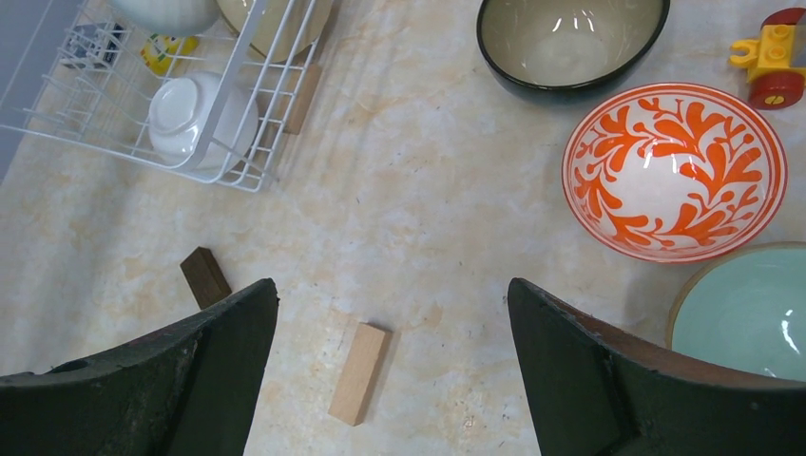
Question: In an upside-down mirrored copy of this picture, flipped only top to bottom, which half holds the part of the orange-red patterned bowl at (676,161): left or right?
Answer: Right.

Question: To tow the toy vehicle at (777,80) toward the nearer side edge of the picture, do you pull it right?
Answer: Yes.

